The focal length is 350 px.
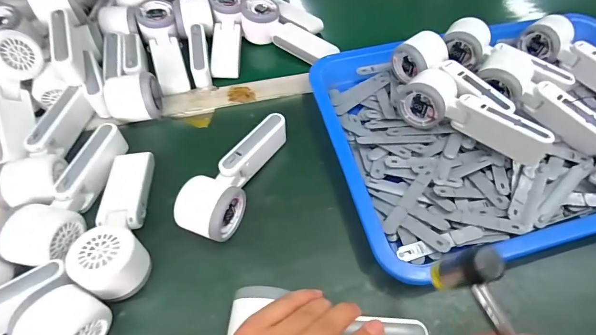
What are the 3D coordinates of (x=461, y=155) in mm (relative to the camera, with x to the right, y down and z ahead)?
(194, -15, 405)

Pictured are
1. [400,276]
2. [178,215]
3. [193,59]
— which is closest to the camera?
[400,276]

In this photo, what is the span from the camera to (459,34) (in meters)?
0.45

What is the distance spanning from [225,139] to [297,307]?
0.27m

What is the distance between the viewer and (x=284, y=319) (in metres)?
0.26

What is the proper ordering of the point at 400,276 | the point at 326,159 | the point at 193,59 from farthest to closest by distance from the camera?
the point at 193,59 > the point at 326,159 > the point at 400,276

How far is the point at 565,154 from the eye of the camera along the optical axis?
398mm

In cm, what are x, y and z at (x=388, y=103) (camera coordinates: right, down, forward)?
(12.0, -8.5, 45.6)

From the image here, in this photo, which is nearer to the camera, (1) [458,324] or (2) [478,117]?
(1) [458,324]

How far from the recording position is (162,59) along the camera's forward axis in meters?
0.52

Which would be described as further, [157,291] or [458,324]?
[157,291]

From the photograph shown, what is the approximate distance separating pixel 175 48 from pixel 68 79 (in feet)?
0.49

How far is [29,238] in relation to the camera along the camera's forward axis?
0.35m

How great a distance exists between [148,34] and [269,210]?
34.6 centimetres

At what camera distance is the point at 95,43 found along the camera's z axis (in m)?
0.52

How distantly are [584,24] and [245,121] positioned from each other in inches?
21.75

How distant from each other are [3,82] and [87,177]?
177 mm

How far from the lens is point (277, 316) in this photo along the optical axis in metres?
0.27

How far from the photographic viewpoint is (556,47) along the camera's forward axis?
46.9 centimetres

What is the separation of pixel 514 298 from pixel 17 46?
2.050 ft

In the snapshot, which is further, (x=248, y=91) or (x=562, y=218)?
(x=248, y=91)

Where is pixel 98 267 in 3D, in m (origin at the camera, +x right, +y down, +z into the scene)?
(-0.174, 0.088, 0.319)

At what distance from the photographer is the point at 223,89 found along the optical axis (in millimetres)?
505
